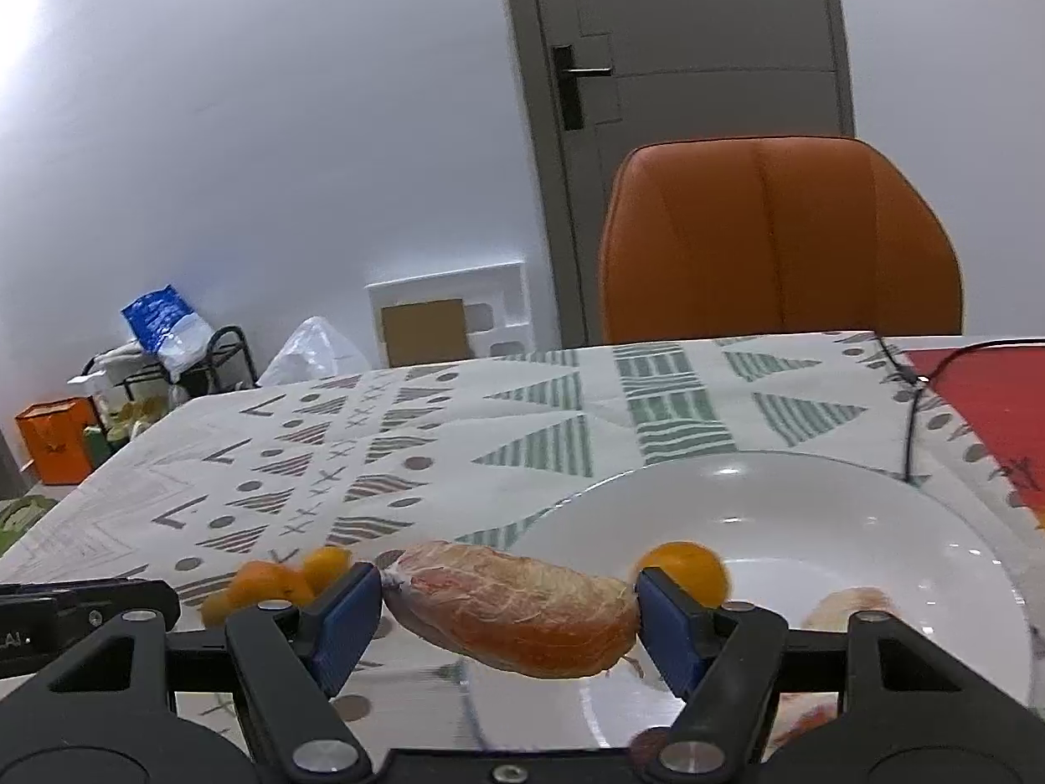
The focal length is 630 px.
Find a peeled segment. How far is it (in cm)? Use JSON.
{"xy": [527, 616], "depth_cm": 11.6}
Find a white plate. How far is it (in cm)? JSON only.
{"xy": [801, 529], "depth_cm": 25.5}
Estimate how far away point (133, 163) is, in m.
1.656
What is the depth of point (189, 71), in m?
1.506
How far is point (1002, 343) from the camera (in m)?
0.428
